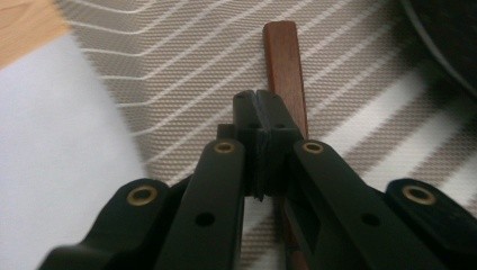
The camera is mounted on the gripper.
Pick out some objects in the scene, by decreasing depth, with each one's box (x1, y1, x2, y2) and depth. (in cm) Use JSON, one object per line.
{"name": "striped woven placemat", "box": [57, 0, 477, 269], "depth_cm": 12.2}
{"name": "white paper sheet", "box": [0, 35, 144, 270], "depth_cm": 11.4}
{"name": "brown wooden stick", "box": [263, 21, 308, 138], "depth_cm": 11.4}

